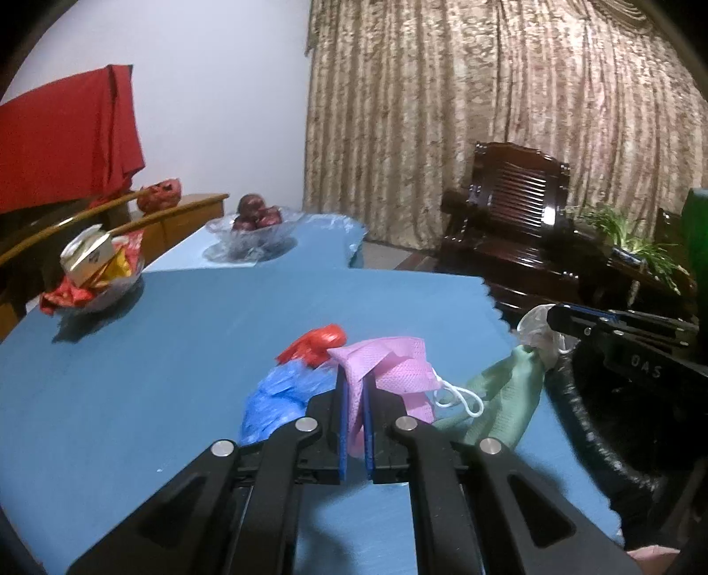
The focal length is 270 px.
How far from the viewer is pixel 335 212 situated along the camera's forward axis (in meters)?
2.444

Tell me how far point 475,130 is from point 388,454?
2.157 metres

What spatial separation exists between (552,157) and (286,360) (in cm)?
207.7

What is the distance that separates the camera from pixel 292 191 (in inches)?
93.27

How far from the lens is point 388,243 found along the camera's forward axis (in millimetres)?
2349

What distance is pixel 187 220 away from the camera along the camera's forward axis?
1.139 metres

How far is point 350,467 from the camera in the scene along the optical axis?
216 mm

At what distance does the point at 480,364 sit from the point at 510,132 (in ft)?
6.293

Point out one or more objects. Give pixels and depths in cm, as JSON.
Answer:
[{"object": "green glove", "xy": [509, 398], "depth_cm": 15.4}, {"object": "blue tablecloth", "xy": [177, 336], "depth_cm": 36.3}, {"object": "pink face mask", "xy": [394, 367], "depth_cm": 13.2}]

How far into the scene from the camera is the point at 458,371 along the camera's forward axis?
330mm

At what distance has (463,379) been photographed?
0.318m

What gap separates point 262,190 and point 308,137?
2.481ft

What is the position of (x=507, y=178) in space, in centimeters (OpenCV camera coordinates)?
(103.8, -82.7, 147.8)

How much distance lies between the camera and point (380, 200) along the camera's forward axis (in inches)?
86.96

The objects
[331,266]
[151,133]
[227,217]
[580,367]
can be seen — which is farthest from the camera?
[151,133]

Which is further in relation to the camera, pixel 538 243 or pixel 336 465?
pixel 538 243

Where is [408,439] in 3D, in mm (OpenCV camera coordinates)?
(16, 41, 72)

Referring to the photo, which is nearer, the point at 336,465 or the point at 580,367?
the point at 336,465
